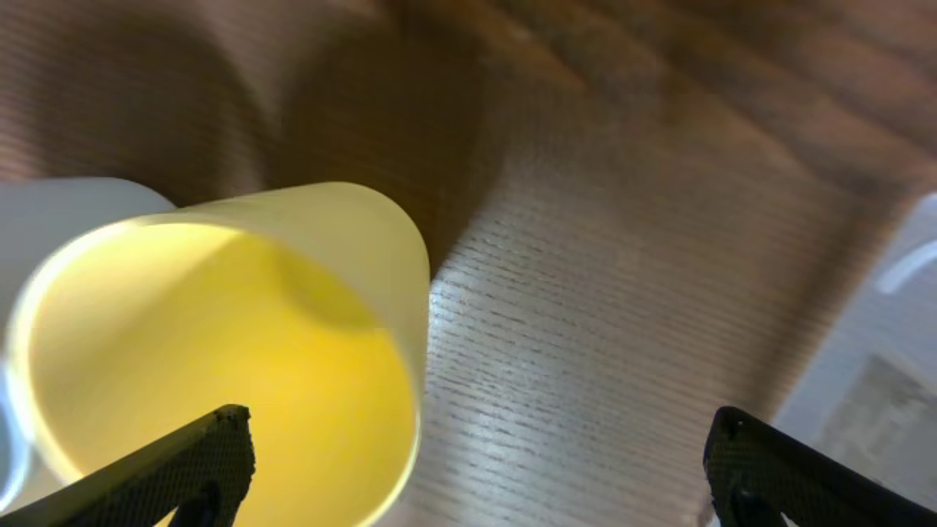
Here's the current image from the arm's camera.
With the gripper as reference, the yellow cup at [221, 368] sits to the left.
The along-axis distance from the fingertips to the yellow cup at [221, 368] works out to 1.3 in.
